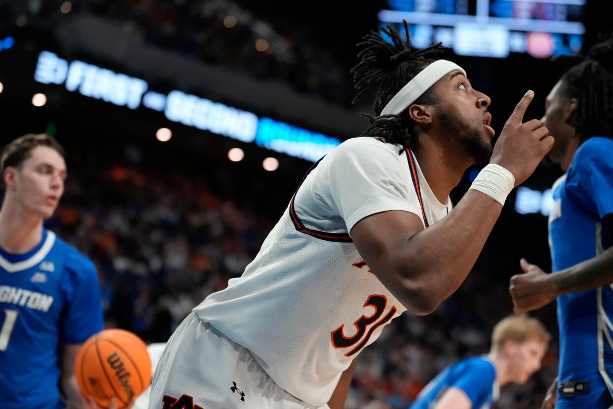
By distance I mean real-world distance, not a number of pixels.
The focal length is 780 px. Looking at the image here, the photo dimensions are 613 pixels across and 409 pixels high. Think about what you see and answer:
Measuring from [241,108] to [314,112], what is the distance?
5.73 ft

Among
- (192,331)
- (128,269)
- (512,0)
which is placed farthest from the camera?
(512,0)

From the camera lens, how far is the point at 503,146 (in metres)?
2.33

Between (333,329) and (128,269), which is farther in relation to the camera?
(128,269)

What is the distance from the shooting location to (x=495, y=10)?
15.6 m

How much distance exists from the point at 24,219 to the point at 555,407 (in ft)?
9.71

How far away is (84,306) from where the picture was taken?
4356 millimetres

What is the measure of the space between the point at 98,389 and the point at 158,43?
37.8ft

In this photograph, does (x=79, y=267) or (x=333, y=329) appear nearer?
(x=333, y=329)

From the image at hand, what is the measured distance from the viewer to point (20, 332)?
13.7ft

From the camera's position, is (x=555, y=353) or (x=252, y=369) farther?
(x=555, y=353)

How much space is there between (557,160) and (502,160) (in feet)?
4.89

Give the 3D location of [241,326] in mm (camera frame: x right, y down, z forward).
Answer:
(-201, 379, 2424)

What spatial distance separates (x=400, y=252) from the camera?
2.05 metres

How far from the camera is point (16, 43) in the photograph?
12.7 metres

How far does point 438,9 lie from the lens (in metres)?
15.5

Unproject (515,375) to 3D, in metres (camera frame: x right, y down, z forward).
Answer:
(1.49, 1.22, 5.51)

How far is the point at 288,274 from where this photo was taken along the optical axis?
2.42 meters

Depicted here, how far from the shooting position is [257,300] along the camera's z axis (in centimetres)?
244

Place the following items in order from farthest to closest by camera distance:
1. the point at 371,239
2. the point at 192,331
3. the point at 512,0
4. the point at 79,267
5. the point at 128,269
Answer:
the point at 512,0 > the point at 128,269 > the point at 79,267 > the point at 192,331 > the point at 371,239

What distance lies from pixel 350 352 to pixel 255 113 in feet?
44.8

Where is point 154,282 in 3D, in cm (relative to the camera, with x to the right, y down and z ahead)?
(-257, 132, 1327)

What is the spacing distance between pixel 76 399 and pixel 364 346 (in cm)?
226
